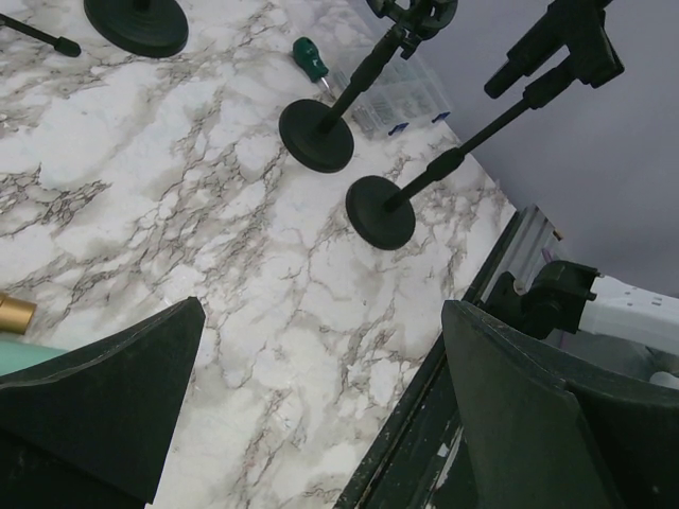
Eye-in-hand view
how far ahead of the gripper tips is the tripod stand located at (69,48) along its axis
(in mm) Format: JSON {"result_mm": 349}
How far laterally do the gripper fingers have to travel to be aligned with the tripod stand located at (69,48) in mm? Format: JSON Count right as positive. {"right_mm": -269}
